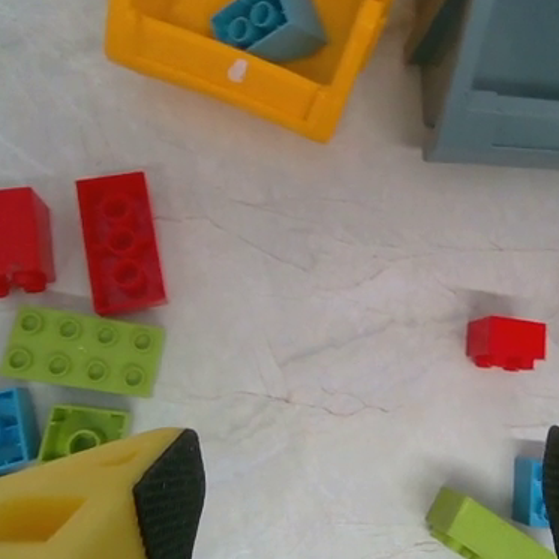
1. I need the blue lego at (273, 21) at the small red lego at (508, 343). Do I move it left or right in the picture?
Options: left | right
right
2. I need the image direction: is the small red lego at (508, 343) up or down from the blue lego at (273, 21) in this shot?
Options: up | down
down
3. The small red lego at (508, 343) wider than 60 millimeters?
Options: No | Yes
No
